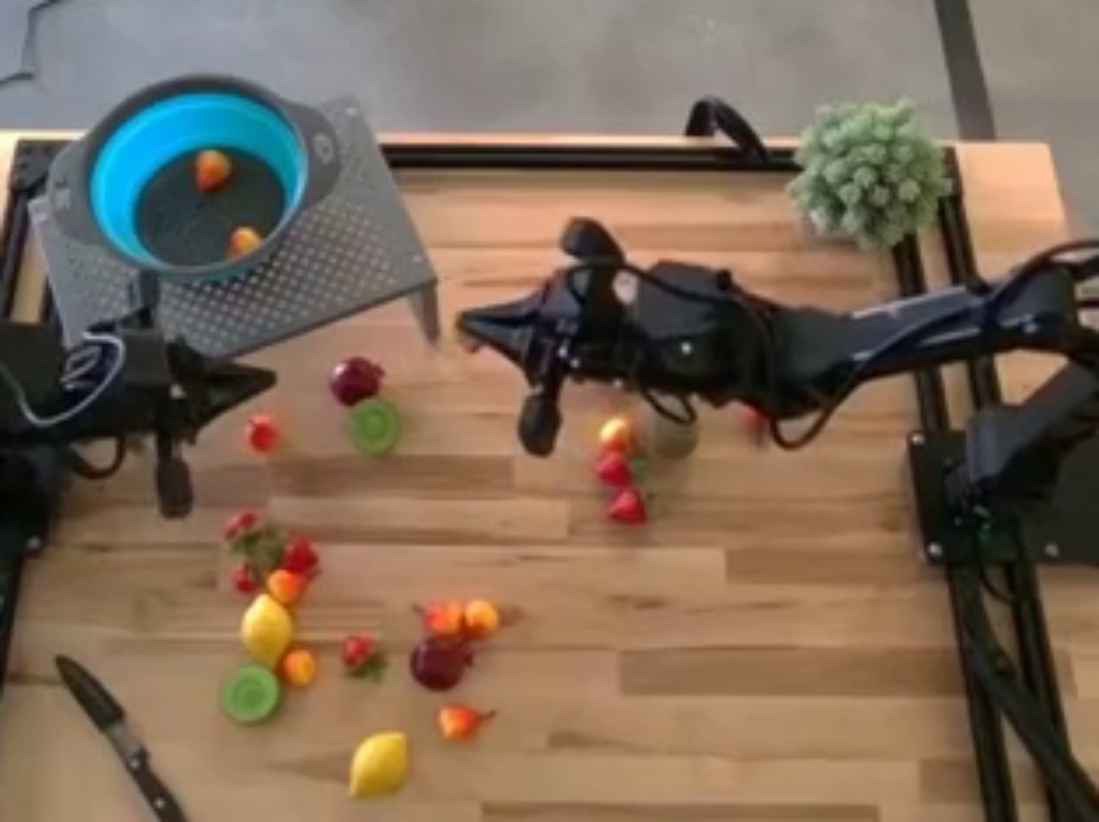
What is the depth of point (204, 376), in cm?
82.9
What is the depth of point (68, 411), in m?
0.779
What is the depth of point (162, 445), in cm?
80.7
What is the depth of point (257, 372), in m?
0.843
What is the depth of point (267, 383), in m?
0.843
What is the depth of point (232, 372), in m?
0.835
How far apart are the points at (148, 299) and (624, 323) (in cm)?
35.3
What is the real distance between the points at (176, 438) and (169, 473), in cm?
4.3
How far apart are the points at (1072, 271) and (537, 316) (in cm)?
36.7
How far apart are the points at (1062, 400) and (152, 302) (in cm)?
66.9
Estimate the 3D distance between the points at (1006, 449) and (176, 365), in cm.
65.4
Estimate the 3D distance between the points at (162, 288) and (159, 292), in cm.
0.4
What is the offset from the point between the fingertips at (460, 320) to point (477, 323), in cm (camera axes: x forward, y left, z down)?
-1.4, -1.4, 0.3
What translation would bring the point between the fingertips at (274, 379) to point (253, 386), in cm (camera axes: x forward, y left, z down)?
-1.5, 1.3, 0.5
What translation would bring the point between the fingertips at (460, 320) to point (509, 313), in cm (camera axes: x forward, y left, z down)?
-2.0, -3.8, -0.5
